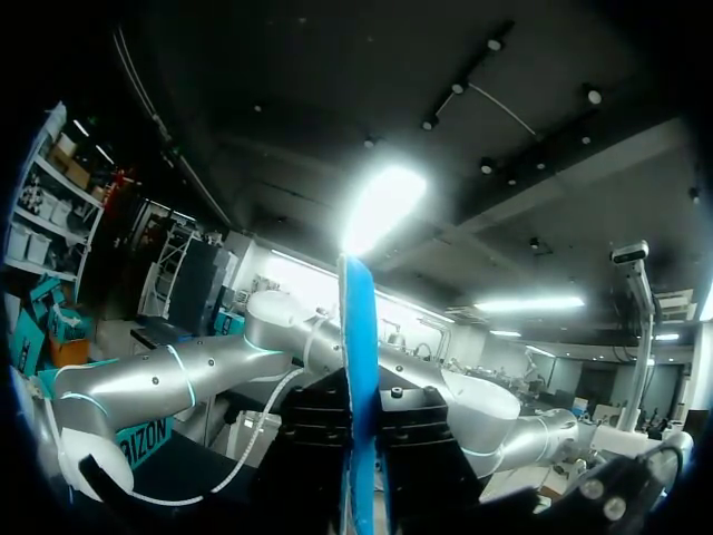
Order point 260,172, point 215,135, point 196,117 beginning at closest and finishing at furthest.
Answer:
1. point 196,117
2. point 215,135
3. point 260,172

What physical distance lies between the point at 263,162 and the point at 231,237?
263.3cm

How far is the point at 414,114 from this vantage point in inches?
55.59

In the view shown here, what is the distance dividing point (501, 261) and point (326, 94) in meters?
2.687

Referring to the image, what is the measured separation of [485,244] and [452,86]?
6.265 feet

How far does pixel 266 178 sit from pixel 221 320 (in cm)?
194.7

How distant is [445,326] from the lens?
476.8 centimetres

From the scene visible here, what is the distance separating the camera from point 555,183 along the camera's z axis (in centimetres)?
113.0

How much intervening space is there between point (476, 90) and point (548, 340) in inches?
225.01

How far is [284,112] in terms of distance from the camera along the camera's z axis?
165.8cm

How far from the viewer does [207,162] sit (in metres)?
2.520

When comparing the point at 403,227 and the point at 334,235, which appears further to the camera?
the point at 334,235

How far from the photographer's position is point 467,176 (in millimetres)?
1791

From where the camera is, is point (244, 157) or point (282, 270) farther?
point (282, 270)

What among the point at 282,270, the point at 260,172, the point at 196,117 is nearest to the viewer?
the point at 196,117

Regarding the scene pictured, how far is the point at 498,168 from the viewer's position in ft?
5.118

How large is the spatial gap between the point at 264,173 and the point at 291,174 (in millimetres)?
419

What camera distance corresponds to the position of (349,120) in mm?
1646

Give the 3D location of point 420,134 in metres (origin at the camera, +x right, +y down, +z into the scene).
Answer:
(0.443, -1.108, 1.572)

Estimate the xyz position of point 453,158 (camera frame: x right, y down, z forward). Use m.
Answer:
(0.742, -0.963, 1.673)

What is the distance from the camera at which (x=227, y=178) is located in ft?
9.470

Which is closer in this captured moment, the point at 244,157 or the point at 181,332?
the point at 181,332

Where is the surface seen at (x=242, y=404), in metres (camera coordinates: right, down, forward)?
(-0.661, 0.697, 1.016)
